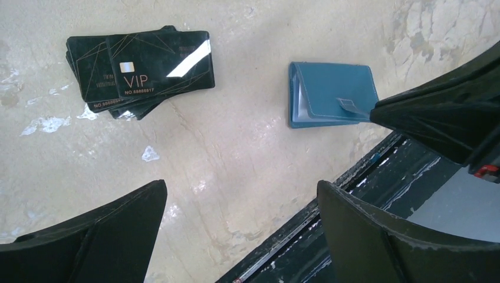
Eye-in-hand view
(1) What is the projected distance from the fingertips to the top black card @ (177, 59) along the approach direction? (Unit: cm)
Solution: 14
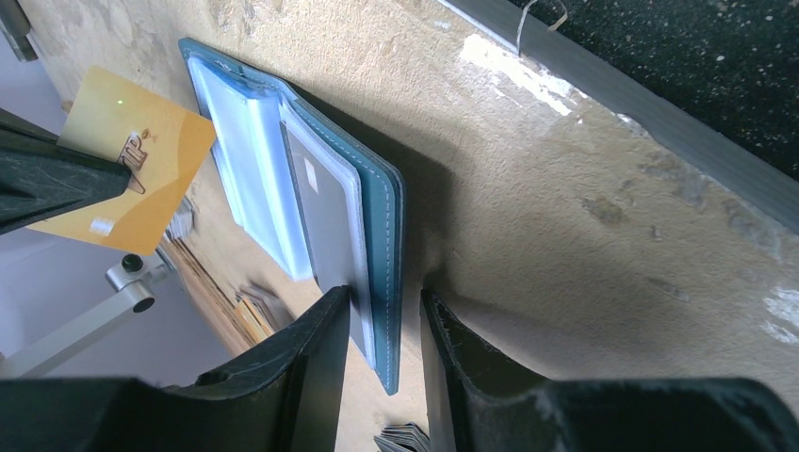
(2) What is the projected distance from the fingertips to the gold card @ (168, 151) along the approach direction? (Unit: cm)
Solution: 8
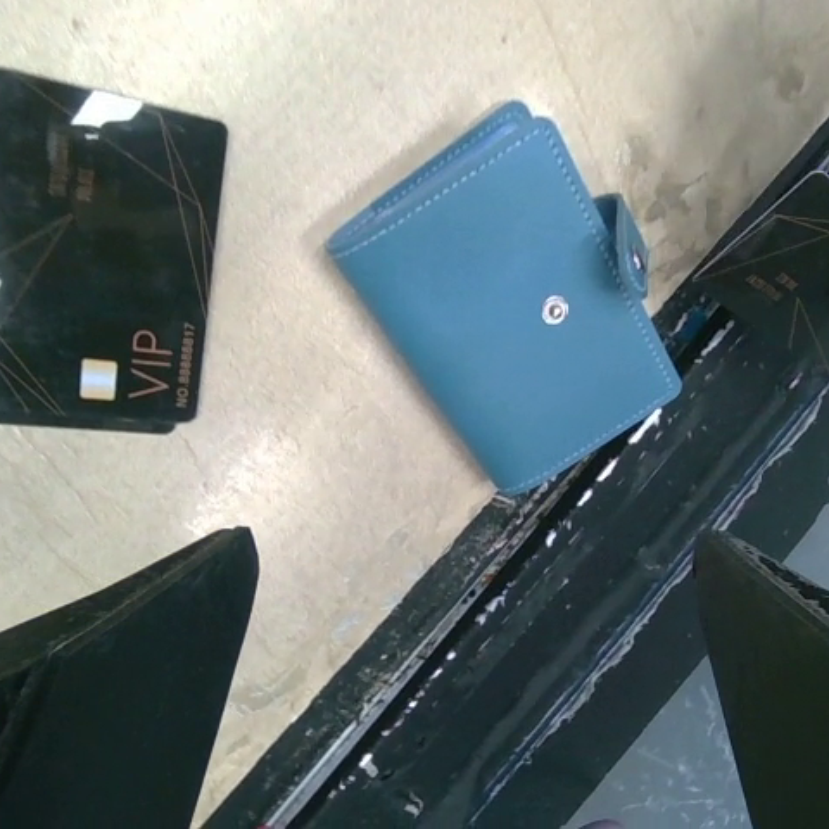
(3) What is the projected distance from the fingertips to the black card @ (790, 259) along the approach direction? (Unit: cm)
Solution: 12
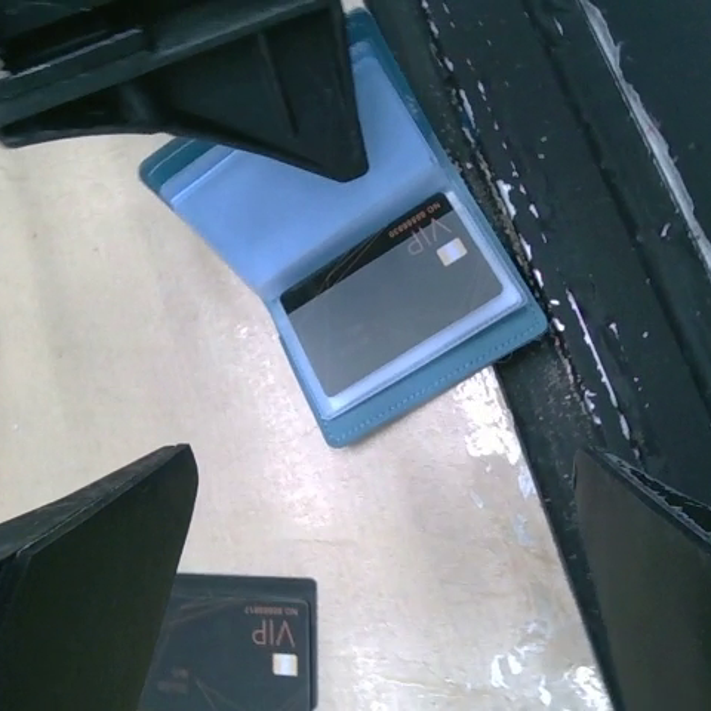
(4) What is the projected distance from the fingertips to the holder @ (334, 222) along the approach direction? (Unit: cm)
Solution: 14
